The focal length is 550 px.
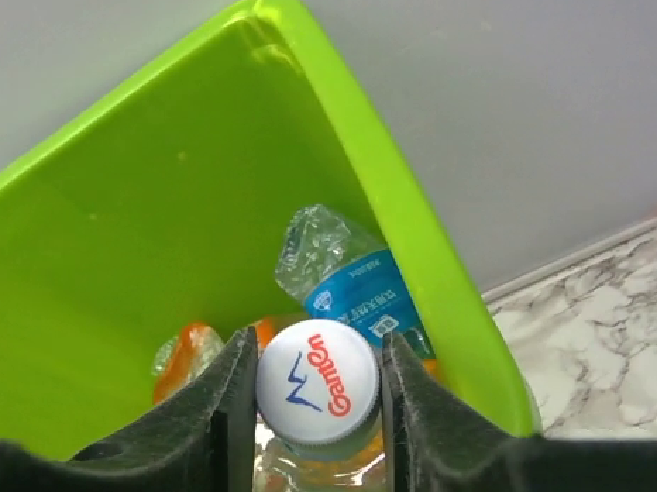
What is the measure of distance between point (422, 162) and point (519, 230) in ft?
0.465

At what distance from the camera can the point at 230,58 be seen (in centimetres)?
31.5

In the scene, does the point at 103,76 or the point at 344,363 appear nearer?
the point at 344,363

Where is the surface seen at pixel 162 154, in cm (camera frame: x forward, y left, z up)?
(34.6, 10.2, 5.6)

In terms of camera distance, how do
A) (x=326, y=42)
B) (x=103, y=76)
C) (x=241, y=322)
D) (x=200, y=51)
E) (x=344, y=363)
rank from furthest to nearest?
(x=241, y=322) → (x=103, y=76) → (x=200, y=51) → (x=326, y=42) → (x=344, y=363)

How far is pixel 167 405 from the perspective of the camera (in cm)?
9.4

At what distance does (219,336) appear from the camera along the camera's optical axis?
1.399 ft

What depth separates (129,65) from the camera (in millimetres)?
329

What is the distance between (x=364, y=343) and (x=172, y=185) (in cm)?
26.7

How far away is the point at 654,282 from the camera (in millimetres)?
494

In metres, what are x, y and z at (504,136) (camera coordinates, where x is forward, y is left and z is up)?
(0.420, -0.134, 0.083)

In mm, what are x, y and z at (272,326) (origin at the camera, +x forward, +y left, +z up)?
(418, 42, -61)

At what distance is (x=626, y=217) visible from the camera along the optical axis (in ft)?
1.719

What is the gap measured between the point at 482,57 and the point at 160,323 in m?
0.311

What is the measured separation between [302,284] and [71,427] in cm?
18.5

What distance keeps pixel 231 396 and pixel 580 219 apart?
19.08 inches

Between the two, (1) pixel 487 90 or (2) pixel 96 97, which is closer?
(2) pixel 96 97

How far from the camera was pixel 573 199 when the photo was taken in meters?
0.488

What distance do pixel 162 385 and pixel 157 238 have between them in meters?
0.130

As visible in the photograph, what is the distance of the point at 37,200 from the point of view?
346mm

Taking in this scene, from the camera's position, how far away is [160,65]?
31.5 cm

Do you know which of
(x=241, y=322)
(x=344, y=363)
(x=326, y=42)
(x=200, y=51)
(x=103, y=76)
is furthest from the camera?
(x=241, y=322)

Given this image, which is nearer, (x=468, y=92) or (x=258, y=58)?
(x=258, y=58)
